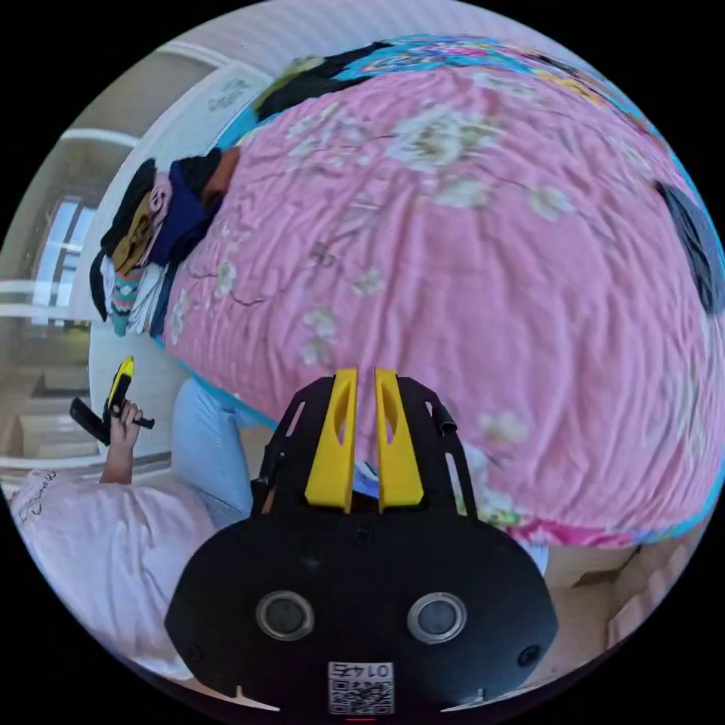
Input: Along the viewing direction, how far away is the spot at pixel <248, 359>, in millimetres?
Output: Roughly 314 millimetres.
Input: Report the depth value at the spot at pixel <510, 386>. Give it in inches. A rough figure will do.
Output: About 6 inches from the camera.
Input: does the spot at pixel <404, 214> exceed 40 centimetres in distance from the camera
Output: nope
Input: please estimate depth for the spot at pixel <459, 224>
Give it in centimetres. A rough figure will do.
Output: Approximately 17 centimetres.
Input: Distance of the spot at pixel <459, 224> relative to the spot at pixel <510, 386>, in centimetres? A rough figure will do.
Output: About 17 centimetres apart.
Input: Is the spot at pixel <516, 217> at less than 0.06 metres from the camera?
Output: nope
